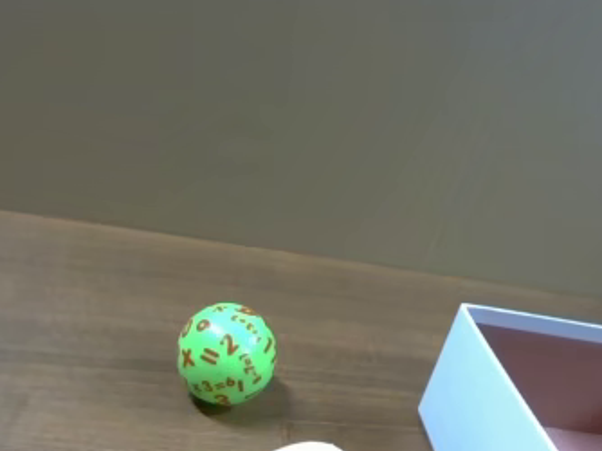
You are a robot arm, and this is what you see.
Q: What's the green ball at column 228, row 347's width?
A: 6.0 cm
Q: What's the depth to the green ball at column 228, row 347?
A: 35.2 cm
